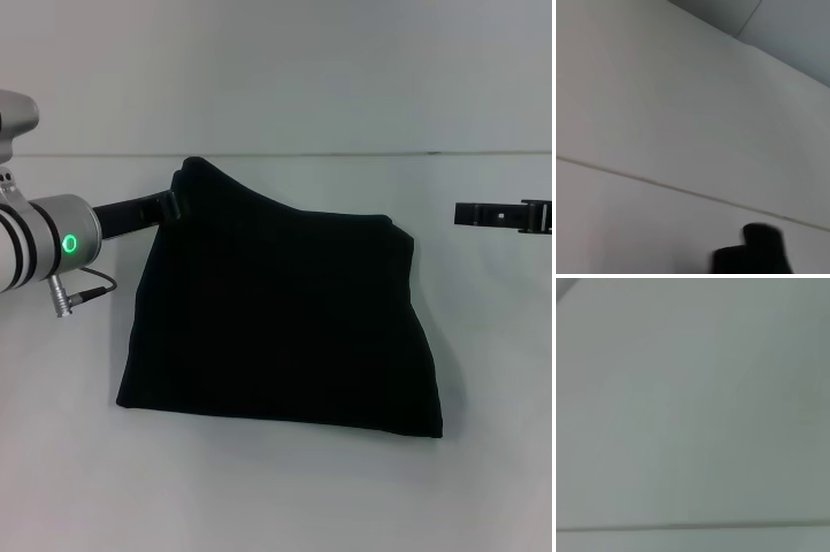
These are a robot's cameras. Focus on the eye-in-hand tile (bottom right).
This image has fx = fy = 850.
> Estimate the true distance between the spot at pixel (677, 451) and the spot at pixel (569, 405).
7.9 inches
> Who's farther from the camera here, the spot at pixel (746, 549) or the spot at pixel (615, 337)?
the spot at pixel (615, 337)
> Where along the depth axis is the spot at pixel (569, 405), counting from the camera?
30.1 inches
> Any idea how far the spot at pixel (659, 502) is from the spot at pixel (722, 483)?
1.9 inches
